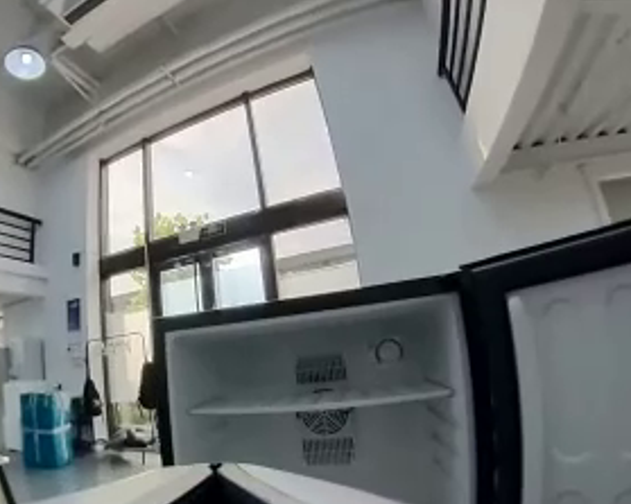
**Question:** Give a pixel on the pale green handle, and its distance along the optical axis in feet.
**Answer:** no pale green handle in view

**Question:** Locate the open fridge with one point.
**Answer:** (317, 353)

